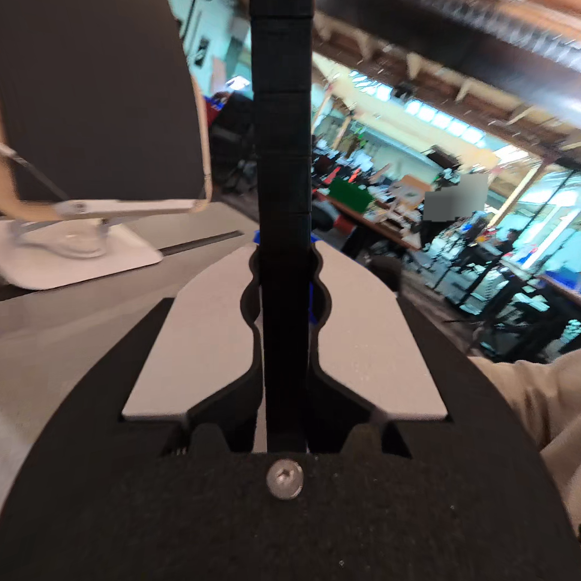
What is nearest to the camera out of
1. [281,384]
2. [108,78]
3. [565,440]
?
[281,384]

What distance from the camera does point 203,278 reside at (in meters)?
0.10

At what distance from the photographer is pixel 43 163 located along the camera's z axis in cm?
29.4

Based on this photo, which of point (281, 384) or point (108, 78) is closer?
point (281, 384)

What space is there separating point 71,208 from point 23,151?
0.06 m

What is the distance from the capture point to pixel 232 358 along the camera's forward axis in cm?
7.6

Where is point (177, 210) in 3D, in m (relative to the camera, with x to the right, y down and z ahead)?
(-0.182, -0.131, 0.478)

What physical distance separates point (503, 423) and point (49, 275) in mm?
499

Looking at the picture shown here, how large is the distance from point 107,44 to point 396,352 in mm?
486

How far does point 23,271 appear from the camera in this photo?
386 millimetres

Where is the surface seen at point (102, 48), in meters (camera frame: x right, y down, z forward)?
(-0.227, -0.293, 0.342)

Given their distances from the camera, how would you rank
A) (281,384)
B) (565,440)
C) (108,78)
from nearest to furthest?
(281,384), (108,78), (565,440)

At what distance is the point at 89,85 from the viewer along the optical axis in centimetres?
33.0

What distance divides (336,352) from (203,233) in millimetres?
713

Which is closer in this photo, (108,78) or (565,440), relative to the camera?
(108,78)

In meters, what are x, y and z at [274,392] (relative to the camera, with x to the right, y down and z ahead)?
(-0.007, 0.043, 0.132)

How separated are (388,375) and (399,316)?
0.84 inches

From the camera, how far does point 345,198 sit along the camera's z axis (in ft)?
6.24

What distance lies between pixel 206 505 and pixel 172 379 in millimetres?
29

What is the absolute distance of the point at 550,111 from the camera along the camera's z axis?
3307mm

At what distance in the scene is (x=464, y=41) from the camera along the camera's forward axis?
3.28m

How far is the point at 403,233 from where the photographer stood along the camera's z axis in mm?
1827
